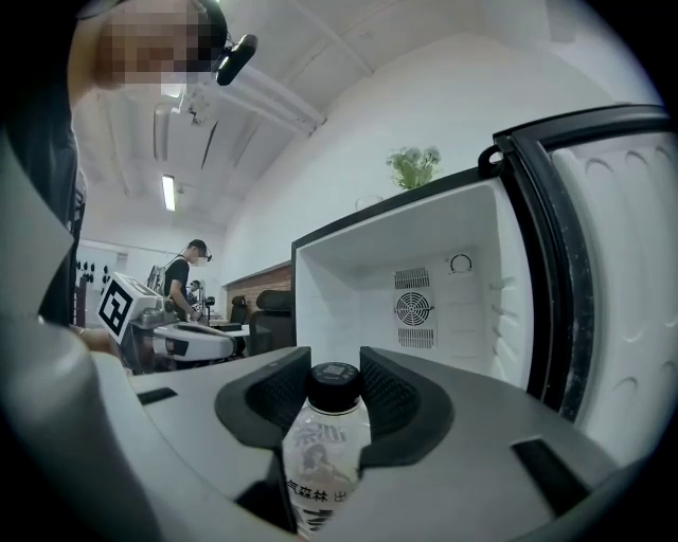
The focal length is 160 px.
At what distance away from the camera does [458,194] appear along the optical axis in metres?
0.16

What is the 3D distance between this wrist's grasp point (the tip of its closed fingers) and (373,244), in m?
0.24

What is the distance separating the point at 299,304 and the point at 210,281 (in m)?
4.50

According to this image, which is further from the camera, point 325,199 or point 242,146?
point 242,146

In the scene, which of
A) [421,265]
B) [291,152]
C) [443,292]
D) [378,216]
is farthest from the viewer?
[291,152]

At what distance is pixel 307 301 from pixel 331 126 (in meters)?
1.66

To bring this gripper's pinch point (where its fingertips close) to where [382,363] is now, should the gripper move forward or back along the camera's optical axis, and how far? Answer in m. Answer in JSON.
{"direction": "back", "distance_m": 0.026}

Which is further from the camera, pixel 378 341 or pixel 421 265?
pixel 378 341

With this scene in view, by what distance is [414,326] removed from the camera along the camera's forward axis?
0.37 metres

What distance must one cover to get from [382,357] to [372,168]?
1036mm

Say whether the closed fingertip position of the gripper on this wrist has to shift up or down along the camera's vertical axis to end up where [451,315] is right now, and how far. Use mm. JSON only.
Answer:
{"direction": "down", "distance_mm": 57}

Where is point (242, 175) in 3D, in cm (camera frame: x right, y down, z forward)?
(-170.5, -163.6, 233.1)

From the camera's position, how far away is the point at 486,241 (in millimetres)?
252

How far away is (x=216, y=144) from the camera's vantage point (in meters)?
1.65

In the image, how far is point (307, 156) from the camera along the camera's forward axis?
1.41 meters

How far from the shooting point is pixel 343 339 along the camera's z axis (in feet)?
1.39

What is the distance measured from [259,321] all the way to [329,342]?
863 mm

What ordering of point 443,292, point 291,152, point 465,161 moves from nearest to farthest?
1. point 443,292
2. point 465,161
3. point 291,152

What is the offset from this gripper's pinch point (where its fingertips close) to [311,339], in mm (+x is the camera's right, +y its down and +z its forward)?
(-56, 113, 246)

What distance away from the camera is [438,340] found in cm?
32.5

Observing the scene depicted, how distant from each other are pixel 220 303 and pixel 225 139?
3749mm

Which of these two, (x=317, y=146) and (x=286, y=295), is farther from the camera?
(x=317, y=146)

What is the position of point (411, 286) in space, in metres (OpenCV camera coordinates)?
(0.185, 0.047, 0.387)

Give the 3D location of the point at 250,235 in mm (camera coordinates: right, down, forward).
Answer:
(-1353, -498, 2242)

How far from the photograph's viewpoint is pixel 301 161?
4.852ft

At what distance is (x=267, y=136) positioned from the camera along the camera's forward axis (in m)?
1.68

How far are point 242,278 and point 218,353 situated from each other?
270.6 cm
